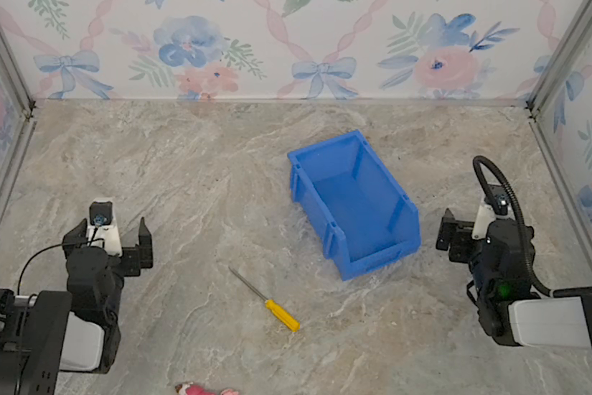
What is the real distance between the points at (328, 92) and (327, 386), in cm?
65.6
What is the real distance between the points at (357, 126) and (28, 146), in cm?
72.2
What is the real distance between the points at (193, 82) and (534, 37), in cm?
73.4
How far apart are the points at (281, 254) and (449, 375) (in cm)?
33.9
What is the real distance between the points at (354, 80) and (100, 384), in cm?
80.3
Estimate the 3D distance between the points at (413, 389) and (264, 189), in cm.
44.8
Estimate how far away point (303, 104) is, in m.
1.229
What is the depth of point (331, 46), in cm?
115.2
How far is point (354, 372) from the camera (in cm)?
85.7
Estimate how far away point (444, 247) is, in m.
0.908
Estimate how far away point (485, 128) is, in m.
1.180
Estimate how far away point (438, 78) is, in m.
1.208
